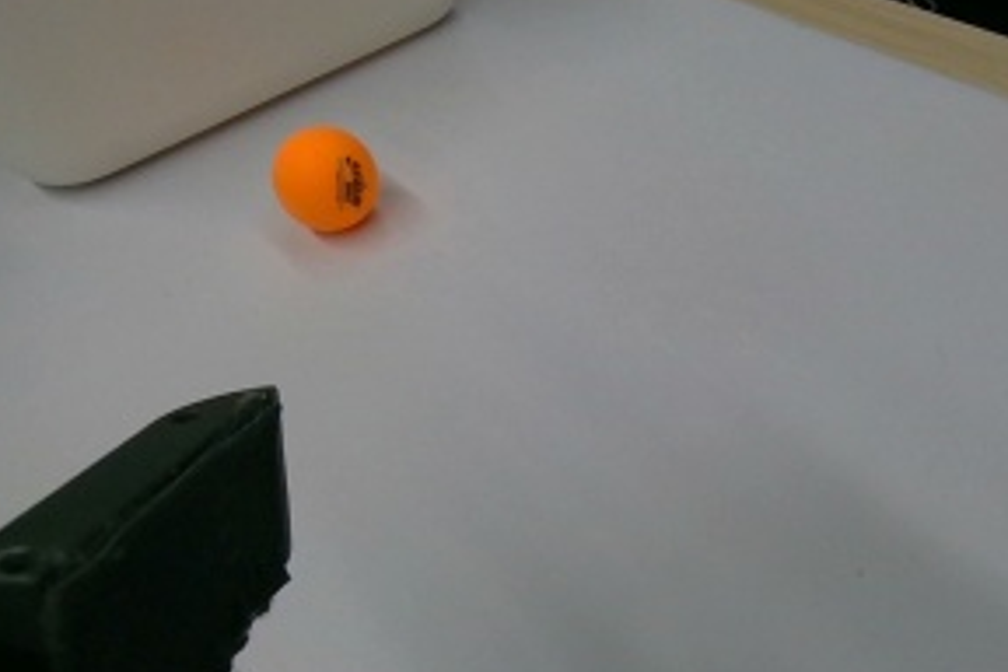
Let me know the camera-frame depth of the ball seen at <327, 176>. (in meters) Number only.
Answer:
0.29
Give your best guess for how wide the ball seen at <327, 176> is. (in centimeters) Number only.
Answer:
4
